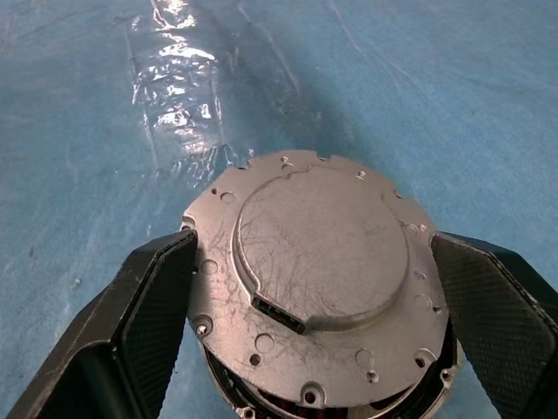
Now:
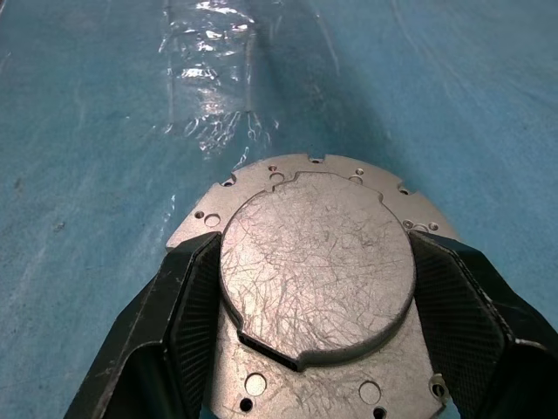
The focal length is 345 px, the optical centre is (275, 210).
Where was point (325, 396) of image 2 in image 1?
moved
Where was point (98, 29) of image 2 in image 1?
[73, 92]
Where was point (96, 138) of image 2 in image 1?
[93, 196]
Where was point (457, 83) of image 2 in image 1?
[407, 81]
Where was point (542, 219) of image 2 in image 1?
[498, 194]
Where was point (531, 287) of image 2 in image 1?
hidden
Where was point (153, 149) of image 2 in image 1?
[146, 197]
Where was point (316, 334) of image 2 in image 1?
moved
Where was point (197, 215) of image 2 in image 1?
moved
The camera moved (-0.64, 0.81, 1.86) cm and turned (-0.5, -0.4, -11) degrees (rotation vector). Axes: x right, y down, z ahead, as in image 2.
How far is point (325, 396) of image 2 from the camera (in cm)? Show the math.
Match in image 1: it moved, so can't triangulate
Depth by eye ≈ 7.3 cm
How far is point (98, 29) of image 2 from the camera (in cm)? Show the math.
Match in image 1: (73, 92)
Lens distortion: small
With the camera's turn undone = (73, 92) rotated by (0.5, 0.4, 11) degrees = (102, 53)
Parallax in y = 53 - 29 = 24 px
Pixels from centre = 53 - 210 = -157 px
Depth = (focal length * move down - pixels from centre * move ahead) / parallax = (345 * 0.81 - (-157) * 1.86) / 24 = (279.45 - (-292.02)) / 24 = 571.47 / 24 = 23.8 cm
